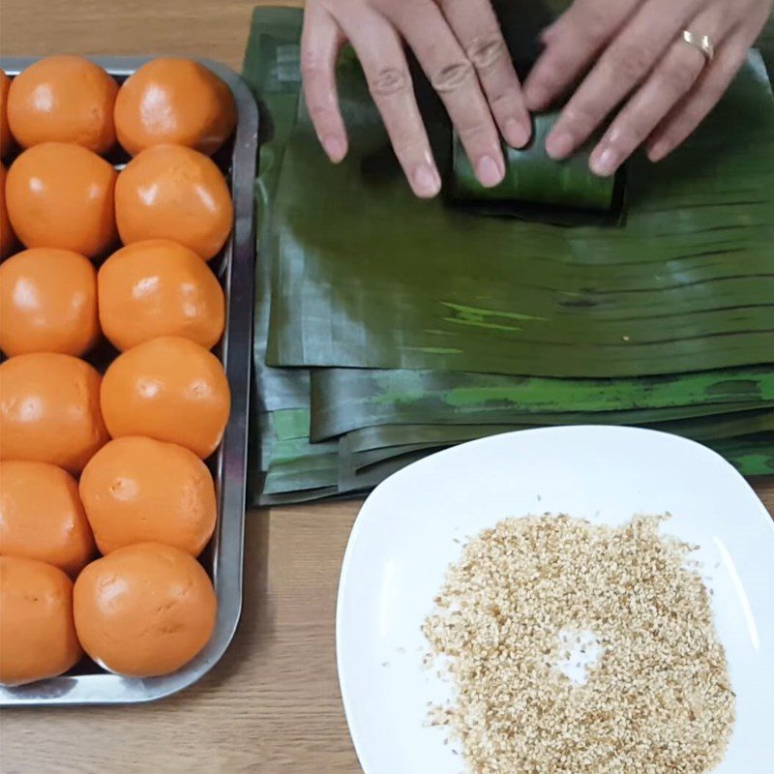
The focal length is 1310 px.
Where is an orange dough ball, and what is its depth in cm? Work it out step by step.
Pixel: (144, 610)
Endpoints: (75, 622), (214, 597)
Apparent size = √((214 - 75)² + (622 - 597)²) = 141 px
Real size ≈ 5.8 cm
Depth = focal length · real size / apparent size = 1310 · 5.8 / 141 = 53.9 cm
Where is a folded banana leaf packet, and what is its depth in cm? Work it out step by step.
Pixel: (539, 183)
Endpoints: (450, 173), (624, 191)
Apparent size = √((624 - 450)² + (191 - 173)²) = 175 px
Real size ≈ 8.6 cm
Depth = focal length · real size / apparent size = 1310 · 8.6 / 175 = 64.4 cm
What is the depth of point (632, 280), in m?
0.64
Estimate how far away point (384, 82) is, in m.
0.62
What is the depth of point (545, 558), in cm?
58.6
